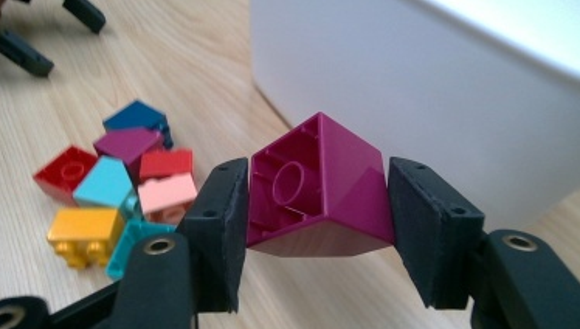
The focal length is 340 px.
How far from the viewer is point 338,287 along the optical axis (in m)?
0.20

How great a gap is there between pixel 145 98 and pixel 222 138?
84 mm

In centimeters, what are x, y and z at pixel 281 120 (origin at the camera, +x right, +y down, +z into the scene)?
(-0.7, -3.8, 29.3)

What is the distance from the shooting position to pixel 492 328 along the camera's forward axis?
2.45 inches

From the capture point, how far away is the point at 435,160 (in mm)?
160

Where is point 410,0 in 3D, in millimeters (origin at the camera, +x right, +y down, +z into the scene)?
(48, -65, 133)

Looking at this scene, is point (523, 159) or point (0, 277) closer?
point (523, 159)

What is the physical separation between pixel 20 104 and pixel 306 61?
239mm

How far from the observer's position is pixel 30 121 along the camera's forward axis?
0.865ft

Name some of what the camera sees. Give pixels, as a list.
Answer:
- magenta block (315, 187)

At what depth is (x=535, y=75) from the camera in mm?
109

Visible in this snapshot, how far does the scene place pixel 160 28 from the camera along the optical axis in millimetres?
370

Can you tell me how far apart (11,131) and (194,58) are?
166mm

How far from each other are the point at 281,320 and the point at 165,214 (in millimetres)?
90

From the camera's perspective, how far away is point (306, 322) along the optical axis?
189 millimetres

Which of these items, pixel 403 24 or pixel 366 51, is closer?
pixel 403 24

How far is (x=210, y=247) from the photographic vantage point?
68mm

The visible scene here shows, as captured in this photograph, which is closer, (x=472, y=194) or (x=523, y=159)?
(x=523, y=159)
